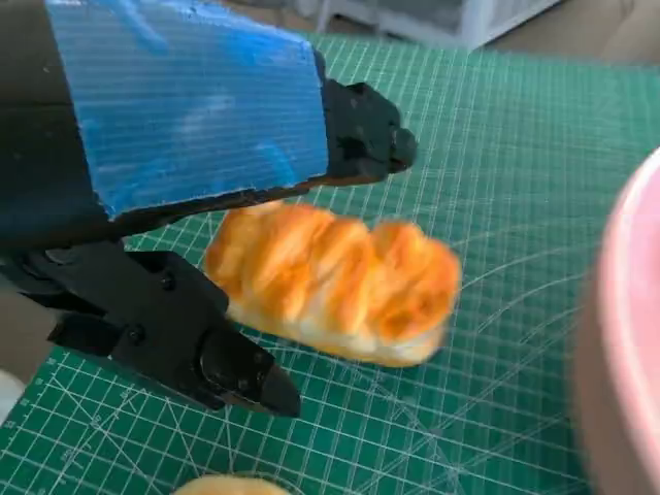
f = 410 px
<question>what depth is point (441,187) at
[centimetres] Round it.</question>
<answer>23 centimetres</answer>
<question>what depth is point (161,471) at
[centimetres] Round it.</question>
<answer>16 centimetres</answer>
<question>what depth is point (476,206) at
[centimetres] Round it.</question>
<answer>22 centimetres</answer>
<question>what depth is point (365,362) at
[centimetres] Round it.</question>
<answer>18 centimetres</answer>
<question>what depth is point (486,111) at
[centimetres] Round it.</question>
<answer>26 centimetres</answer>
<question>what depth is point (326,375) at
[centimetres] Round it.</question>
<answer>18 centimetres</answer>
